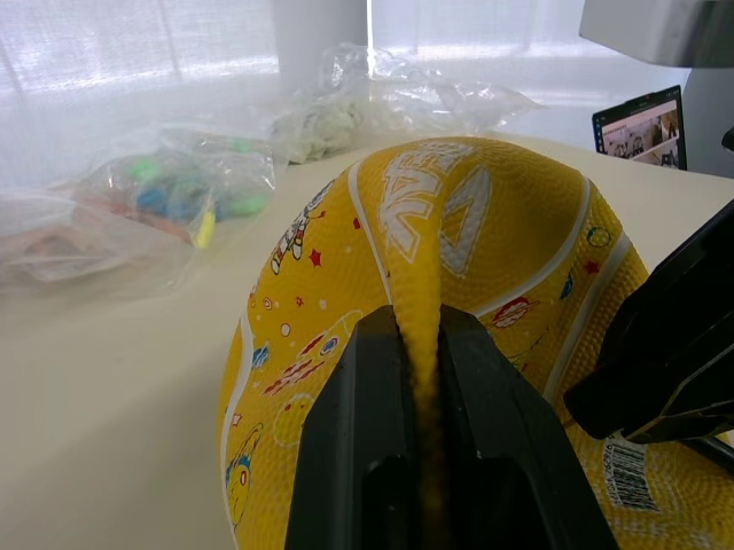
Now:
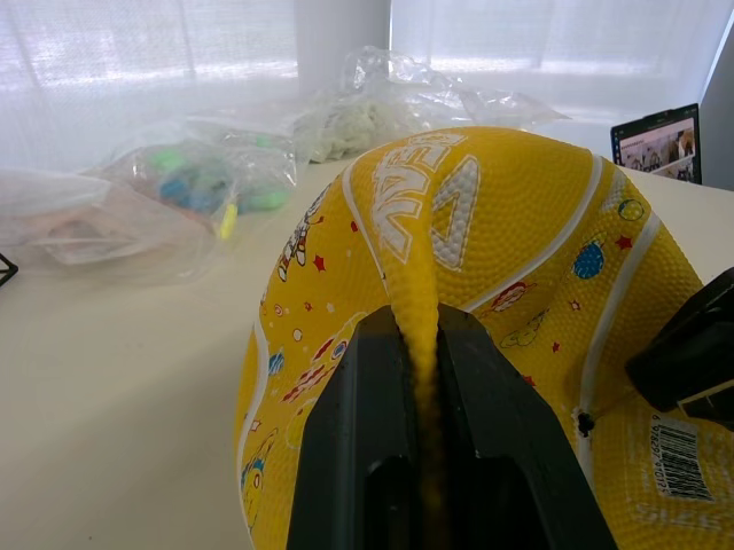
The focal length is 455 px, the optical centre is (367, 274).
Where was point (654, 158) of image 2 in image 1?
[637, 143]
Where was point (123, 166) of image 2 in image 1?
[99, 178]
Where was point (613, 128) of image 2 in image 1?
[594, 115]
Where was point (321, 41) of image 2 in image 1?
[299, 38]
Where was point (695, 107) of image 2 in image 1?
[677, 88]
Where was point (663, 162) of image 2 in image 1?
[647, 146]
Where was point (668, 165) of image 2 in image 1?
[651, 149]
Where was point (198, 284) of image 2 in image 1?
[176, 296]
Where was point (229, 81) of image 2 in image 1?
[207, 84]
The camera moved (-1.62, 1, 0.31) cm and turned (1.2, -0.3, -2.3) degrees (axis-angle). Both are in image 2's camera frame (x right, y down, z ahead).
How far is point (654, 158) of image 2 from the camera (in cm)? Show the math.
Same point in image 1: (637, 143)
Lens distortion: small
Corrected for the turn = (637, 143) rotated by (-1.2, 0.3, 2.3) degrees = (644, 164)
Disparity in x = 644 - 654 = -10 px
Pixels from centre = 644 - 367 = 277 px
Depth = (focal length * move right - pixels from centre * move ahead) / disparity = (455 * (-1.62) - 277 * 0.31) / (-10) = (-737.1 - 85.87) / (-10) = -822.97 / (-10) = 82.3 cm
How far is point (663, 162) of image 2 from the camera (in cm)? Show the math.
Same point in image 1: (647, 146)
Lens distortion: small
Corrected for the turn = (647, 146) rotated by (-1.2, 0.3, 2.3) degrees = (653, 167)
Disparity in x = 653 - 663 = -10 px
Pixels from centre = 653 - 367 = 286 px
Depth = (focal length * move right - pixels from centre * move ahead) / disparity = (455 * (-1.62) - 286 * 0.31) / (-10) = (-737.1 - 88.66) / (-10) = -825.76 / (-10) = 82.6 cm
